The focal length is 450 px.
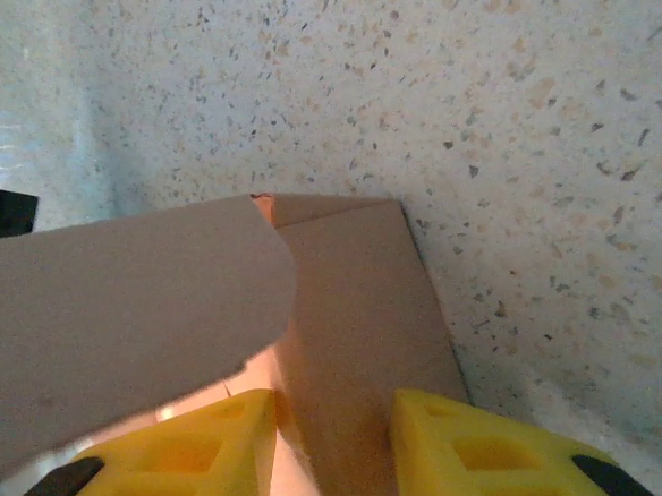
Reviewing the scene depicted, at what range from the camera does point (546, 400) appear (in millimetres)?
98

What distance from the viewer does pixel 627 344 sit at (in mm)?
85

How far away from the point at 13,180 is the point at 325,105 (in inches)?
14.32

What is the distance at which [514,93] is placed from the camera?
0.09 m

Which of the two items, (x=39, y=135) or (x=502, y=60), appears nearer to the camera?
(x=502, y=60)

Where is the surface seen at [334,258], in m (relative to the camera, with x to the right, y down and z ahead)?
(0.001, 0.002, 0.095)

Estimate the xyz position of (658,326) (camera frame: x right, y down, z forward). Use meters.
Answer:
(0.060, 0.014, 0.081)

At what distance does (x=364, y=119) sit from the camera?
116mm

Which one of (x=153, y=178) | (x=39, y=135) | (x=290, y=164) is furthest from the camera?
(x=39, y=135)

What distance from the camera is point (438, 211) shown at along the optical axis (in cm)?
10.7

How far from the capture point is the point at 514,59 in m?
0.09

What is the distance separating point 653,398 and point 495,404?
3.2 centimetres

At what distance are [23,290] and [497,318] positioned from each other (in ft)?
0.32

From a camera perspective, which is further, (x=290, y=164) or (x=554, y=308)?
(x=290, y=164)

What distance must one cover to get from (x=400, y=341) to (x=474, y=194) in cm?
3.7

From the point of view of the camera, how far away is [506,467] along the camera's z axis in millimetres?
70

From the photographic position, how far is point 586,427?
0.09m

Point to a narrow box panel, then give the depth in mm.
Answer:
[347,309], 94 mm
